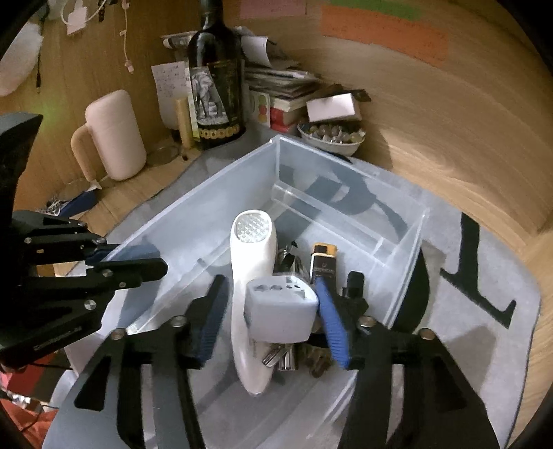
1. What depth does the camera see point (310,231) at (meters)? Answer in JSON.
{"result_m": 0.223}
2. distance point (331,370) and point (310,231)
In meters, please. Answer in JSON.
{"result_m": 0.140}
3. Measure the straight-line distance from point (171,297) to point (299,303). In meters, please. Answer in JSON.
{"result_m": 0.127}
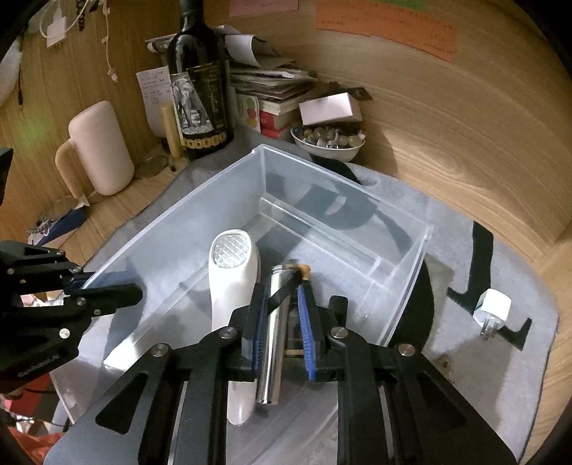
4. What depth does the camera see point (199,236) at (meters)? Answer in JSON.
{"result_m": 0.184}
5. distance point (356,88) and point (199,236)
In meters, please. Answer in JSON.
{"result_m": 0.271}
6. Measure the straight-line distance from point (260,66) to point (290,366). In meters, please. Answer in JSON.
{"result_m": 0.353}
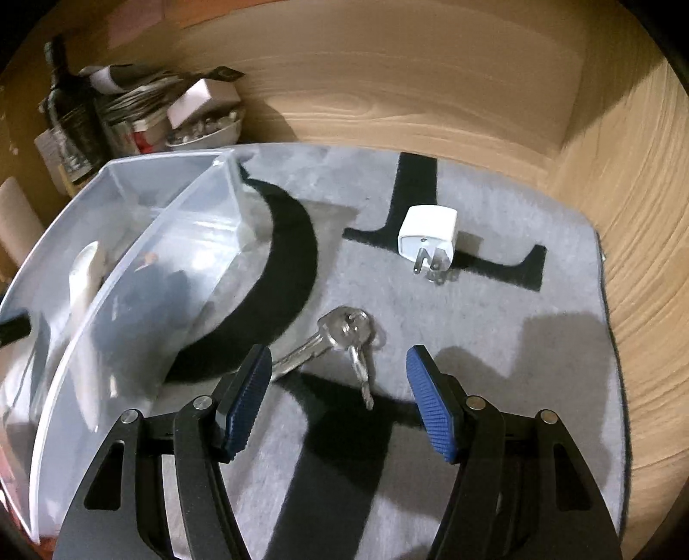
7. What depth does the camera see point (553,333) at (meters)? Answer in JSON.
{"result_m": 0.143}
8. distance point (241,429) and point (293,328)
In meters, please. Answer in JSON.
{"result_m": 0.085}
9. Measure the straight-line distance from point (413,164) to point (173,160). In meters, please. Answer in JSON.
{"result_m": 0.225}
